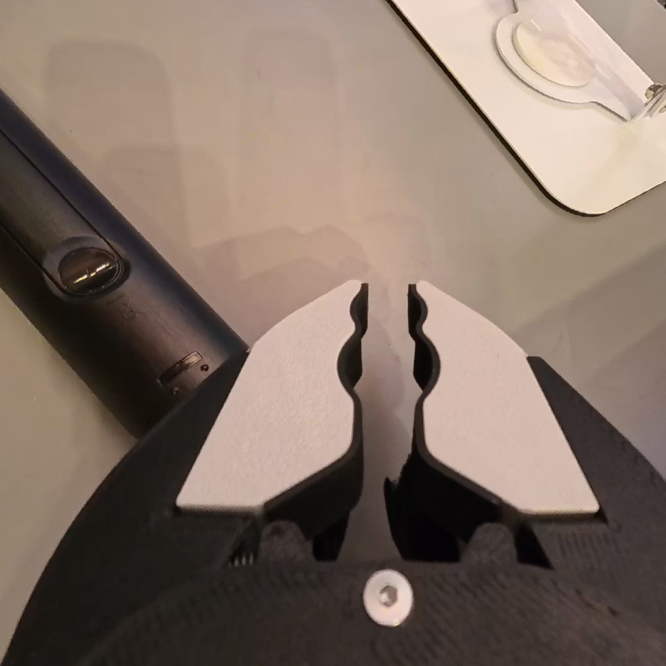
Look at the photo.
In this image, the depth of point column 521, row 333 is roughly 180 mm.
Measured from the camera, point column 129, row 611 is 57 mm away.
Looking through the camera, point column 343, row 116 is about 213 mm away.
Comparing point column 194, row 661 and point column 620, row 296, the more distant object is point column 620, row 296.
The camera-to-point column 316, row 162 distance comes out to 199 mm.
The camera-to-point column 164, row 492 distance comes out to 71 mm.
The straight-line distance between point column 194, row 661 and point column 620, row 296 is 231 mm.
